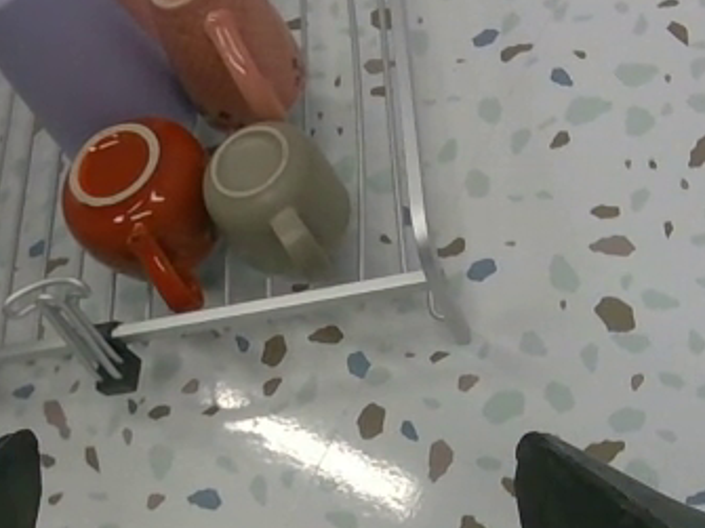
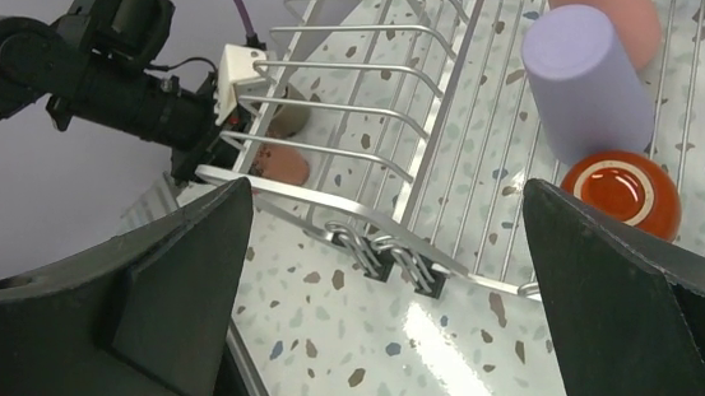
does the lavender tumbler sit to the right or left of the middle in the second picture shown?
right
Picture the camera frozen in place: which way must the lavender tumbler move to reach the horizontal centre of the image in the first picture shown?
right
